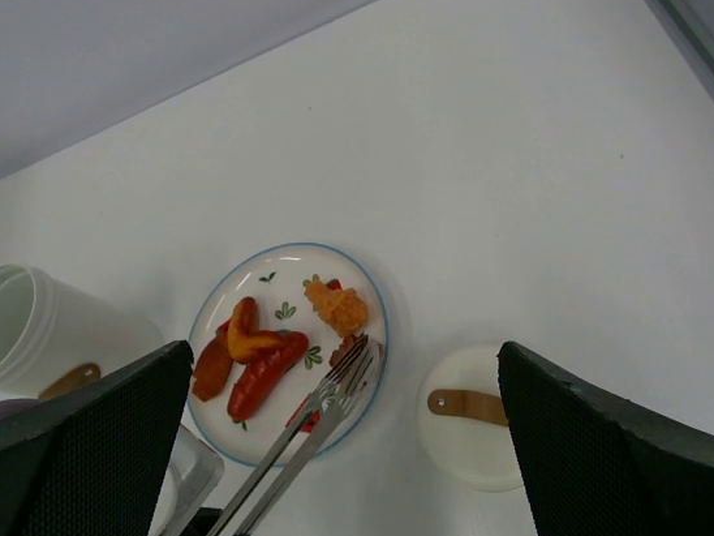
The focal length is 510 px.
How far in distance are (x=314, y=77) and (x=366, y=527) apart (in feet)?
1.59

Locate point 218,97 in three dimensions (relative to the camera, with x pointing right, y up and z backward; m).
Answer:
(-0.180, 0.221, -0.662)

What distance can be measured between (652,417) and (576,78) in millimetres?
463

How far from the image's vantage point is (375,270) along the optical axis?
1.551ft

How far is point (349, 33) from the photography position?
0.62 meters

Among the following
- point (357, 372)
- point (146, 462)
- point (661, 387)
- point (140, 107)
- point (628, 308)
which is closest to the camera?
point (146, 462)

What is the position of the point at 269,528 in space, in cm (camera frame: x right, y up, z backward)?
(-7.2, -21.3, -41.0)

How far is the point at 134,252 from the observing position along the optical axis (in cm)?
60.2

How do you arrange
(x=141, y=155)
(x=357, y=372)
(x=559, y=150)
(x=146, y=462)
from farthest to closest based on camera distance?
(x=141, y=155) > (x=559, y=150) > (x=357, y=372) > (x=146, y=462)

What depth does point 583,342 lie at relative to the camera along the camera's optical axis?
38.2 cm

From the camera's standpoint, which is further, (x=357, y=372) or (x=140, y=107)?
(x=140, y=107)

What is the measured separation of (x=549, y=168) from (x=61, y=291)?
1.431 ft

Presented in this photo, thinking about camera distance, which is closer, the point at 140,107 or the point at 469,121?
the point at 469,121

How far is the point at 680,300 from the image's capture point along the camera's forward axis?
14.52 inches

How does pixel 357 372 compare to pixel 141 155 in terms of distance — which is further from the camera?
pixel 141 155

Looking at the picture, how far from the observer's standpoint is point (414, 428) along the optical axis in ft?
1.32

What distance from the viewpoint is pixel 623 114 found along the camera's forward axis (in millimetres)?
446

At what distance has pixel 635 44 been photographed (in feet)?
1.54

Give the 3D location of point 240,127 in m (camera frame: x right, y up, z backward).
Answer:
(-0.142, 0.171, -0.623)

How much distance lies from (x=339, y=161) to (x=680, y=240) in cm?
32.1

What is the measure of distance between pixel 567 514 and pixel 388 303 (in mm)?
353

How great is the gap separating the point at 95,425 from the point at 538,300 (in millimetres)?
369

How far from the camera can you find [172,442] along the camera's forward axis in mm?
134
